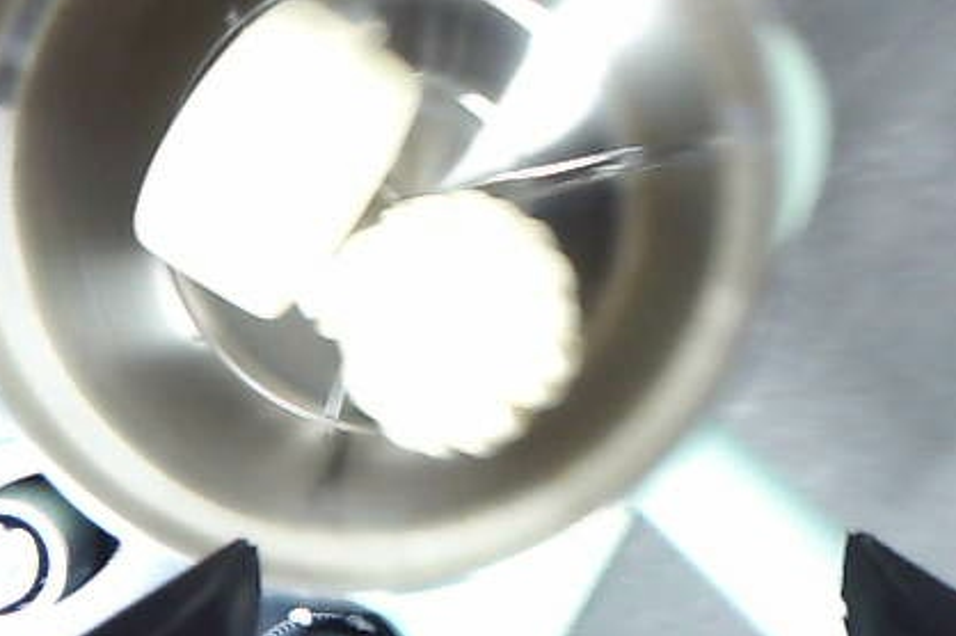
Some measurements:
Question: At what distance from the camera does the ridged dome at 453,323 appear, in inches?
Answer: 8.2 inches

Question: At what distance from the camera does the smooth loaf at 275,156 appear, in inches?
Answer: 7.6 inches

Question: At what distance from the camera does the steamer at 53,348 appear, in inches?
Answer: 7.6 inches

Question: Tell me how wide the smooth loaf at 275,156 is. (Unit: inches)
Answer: 1.5 inches

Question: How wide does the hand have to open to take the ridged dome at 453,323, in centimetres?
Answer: 5.4 centimetres

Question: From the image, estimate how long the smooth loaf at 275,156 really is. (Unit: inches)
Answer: 2.5 inches

